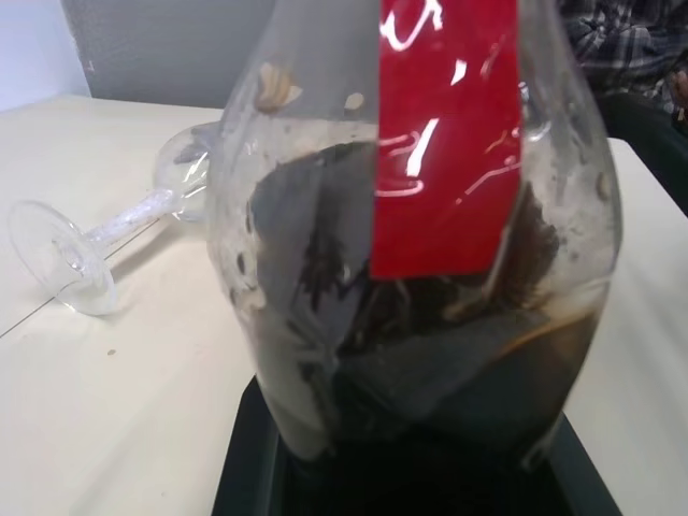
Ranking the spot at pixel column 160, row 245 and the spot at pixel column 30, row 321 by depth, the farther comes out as the spot at pixel column 160, row 245.
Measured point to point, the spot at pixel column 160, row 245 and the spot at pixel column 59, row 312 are 7.8 cm apart.
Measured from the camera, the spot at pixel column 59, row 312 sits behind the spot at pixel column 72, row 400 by 5.3 cm.
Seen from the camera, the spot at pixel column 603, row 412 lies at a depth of 19.0 cm.
